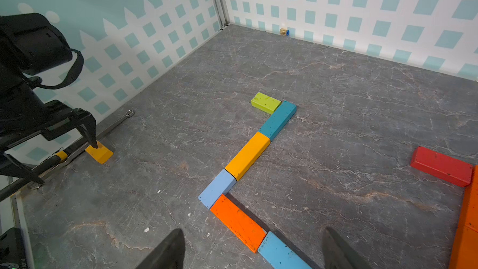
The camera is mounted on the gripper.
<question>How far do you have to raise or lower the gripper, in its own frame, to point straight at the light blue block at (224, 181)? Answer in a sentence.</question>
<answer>The up/down offset of the light blue block at (224, 181) from the tool axis, in the gripper frame, is 103 millimeters down.</answer>
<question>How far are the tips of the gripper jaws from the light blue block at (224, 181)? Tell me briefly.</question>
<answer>211 millimeters in a straight line.</answer>
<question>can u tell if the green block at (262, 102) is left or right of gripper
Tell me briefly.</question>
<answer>Right for the green block at (262, 102).</answer>
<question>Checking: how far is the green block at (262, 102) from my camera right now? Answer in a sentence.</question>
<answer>The camera is 385 millimeters from the green block at (262, 102).</answer>
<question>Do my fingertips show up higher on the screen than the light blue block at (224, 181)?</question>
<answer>No.</answer>
